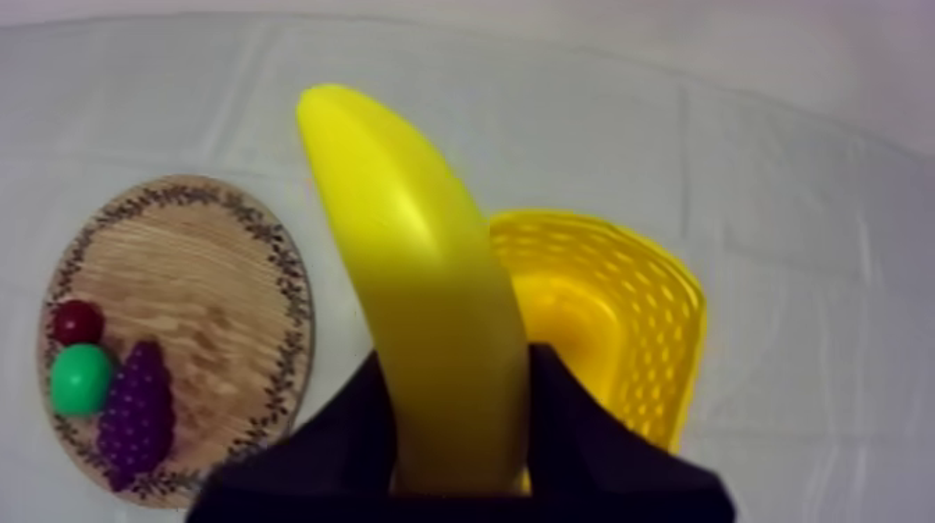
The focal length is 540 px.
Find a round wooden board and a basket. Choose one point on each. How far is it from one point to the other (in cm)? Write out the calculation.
Round wooden board: pixel (180, 259), depth ≈ 43.9 cm
Basket: pixel (608, 292), depth ≈ 44.4 cm
Difference in the image plane ≈ 38.3 cm
Depth difference = 44.4 − 43.9 = 0.5 cm
Total distance = √(difference in the image plane² + depth difference²) = √(38.3² + 0.5²) = 38.3 cm
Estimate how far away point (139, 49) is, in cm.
51.0
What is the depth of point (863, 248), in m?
0.489
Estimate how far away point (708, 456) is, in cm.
41.8
